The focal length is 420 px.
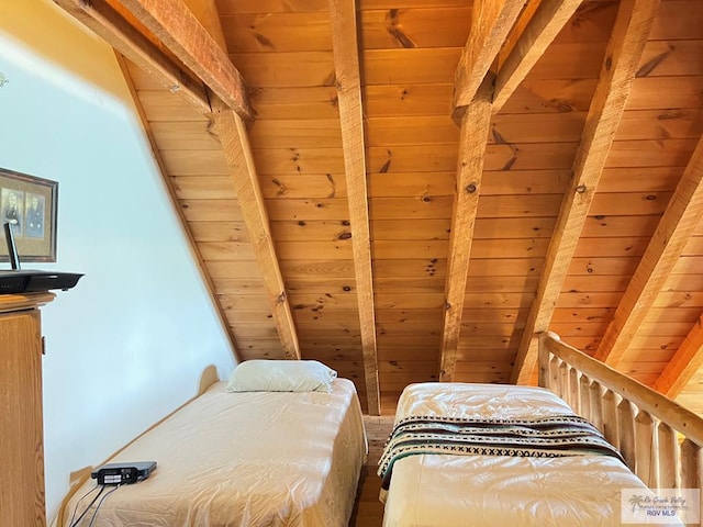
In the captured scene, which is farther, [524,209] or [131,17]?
[524,209]

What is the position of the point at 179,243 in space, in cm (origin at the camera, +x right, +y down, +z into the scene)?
(-103, -12, 252)

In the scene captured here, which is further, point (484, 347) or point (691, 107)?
point (484, 347)

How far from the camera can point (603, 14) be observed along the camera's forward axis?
175cm

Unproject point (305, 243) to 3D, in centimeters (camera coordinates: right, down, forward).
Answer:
(-28, -13, 261)

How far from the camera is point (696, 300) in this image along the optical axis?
2629mm

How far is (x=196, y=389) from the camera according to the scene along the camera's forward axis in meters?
2.70

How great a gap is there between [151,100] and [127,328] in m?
1.14

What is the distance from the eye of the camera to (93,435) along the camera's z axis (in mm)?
1778

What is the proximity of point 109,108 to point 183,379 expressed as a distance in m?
1.55

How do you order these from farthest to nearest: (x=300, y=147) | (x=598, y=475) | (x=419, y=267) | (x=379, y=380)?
(x=379, y=380)
(x=419, y=267)
(x=300, y=147)
(x=598, y=475)

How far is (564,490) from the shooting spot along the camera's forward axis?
4.30 feet

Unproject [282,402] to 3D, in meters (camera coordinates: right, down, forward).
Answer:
(-0.39, 0.79, 2.42)

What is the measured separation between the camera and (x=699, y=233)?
2.30 meters

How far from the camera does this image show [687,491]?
4.86 feet

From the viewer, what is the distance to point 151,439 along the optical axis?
1.99 metres

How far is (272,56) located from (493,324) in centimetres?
217

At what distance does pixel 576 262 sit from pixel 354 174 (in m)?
1.50

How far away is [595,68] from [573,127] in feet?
0.88

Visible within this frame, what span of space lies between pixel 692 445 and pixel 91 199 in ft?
8.16

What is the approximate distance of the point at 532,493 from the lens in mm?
1302

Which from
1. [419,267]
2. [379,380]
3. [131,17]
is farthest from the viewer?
[379,380]

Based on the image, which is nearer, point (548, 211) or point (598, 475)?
point (598, 475)
